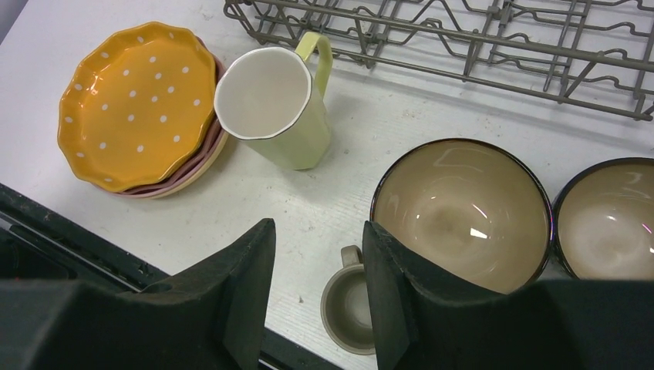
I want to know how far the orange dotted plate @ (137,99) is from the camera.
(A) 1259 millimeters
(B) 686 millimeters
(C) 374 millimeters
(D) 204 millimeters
(C)
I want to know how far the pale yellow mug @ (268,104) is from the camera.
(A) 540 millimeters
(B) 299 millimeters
(B)
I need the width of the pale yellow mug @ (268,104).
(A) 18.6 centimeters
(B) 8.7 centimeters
(B)
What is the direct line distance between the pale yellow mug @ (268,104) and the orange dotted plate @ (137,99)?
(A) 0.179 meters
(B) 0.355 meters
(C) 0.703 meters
(A)
